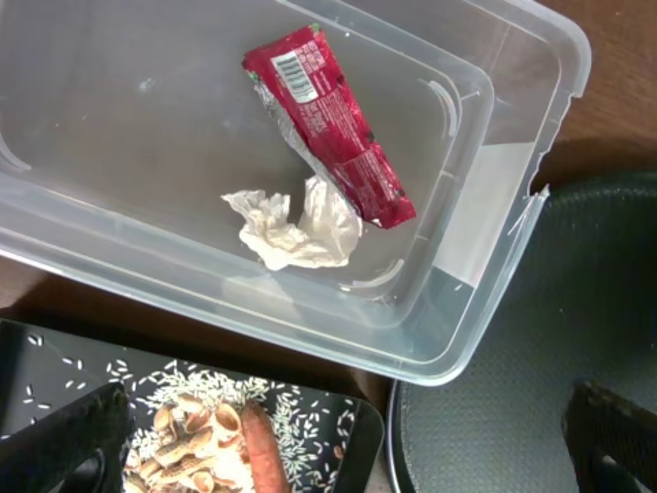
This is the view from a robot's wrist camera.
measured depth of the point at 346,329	11.0 inches.
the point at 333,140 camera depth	10.5 inches.
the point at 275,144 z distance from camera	11.6 inches.
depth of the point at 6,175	11.2 inches.
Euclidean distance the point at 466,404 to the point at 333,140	8.7 inches.
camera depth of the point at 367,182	10.3 inches.
